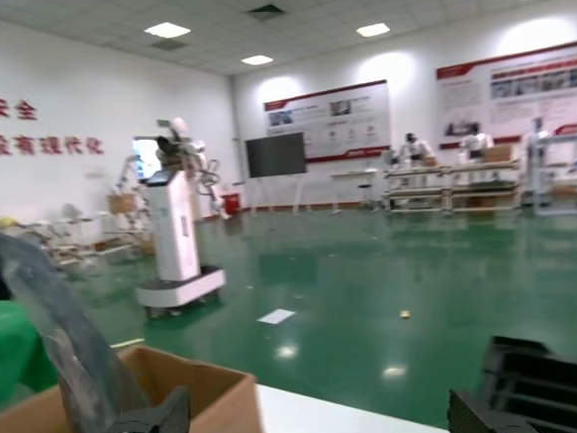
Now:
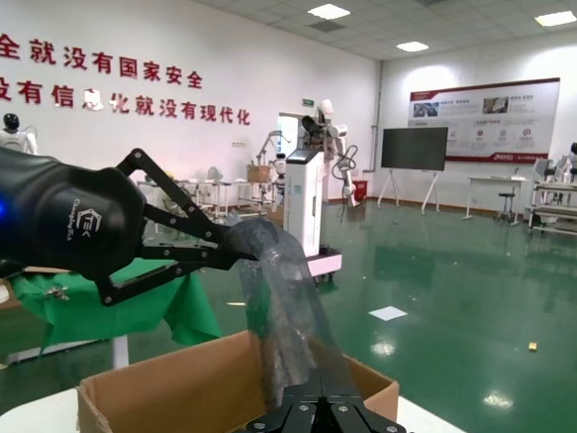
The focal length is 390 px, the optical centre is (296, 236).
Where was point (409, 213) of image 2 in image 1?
[283, 217]
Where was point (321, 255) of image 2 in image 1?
[202, 274]
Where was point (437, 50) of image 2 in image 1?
[281, 61]
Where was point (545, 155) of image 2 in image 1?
[388, 146]
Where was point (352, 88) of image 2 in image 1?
[207, 104]
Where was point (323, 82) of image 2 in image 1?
[175, 101]
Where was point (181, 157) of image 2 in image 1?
[25, 198]
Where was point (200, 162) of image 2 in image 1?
[50, 201]
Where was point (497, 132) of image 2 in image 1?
[346, 131]
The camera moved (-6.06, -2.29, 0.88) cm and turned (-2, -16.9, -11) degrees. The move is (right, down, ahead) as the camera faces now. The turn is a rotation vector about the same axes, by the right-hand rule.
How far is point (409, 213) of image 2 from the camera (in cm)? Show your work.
Same point in image 1: (283, 217)
Lens distortion: small
Without the rotation = (283, 217) rotated by (2, 16.9, 11) degrees = (405, 212)
Shift in x = 405 − 409 = -4 px, too small to triangulate
Depth by eye ≈ 655.5 cm
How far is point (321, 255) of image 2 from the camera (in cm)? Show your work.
Same point in image 1: (202, 274)
Lens distortion: small
Without the rotation = (202, 274) rotated by (2, 16.9, 11) degrees = (314, 252)
Shift in x = 314 − 321 = -7 px, too small to triangulate
Depth by eye ≈ 332.6 cm
